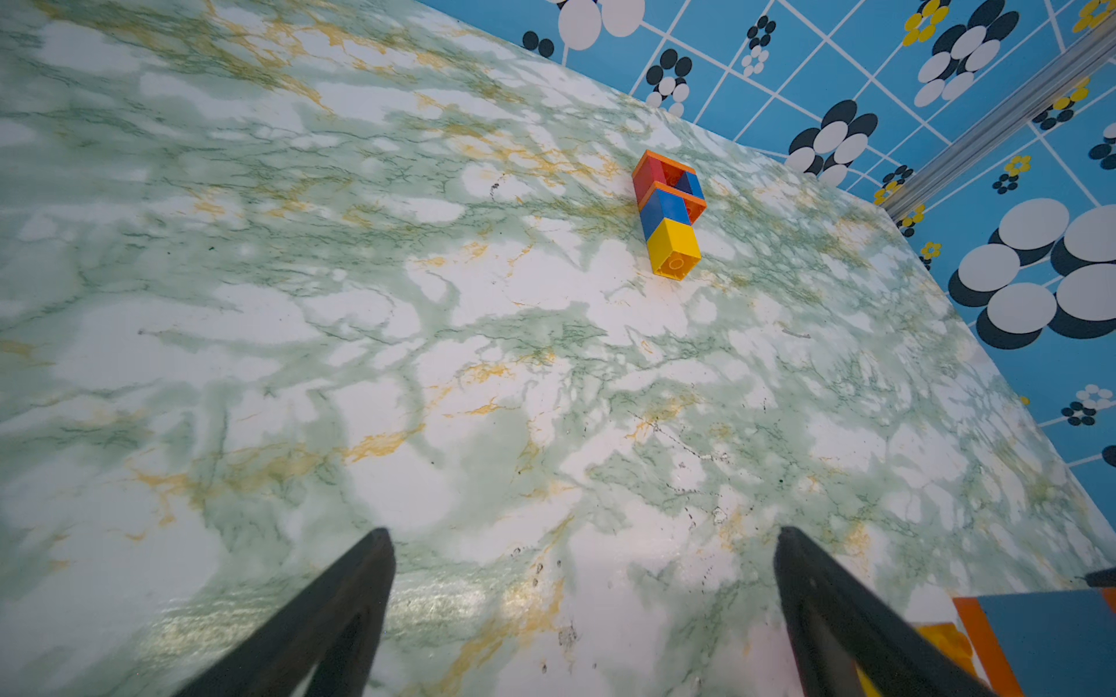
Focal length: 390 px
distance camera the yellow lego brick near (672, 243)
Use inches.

Estimated at 13.6 in.

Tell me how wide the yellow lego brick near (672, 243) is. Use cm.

The yellow lego brick near (672, 243): about 4.3 cm.

